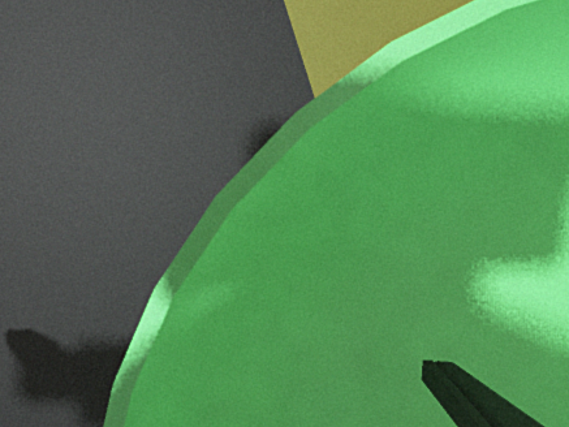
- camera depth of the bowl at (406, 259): 12 cm
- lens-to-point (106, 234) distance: 11 cm
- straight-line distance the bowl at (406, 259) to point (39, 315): 9 cm
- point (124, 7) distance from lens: 11 cm
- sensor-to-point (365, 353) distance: 12 cm
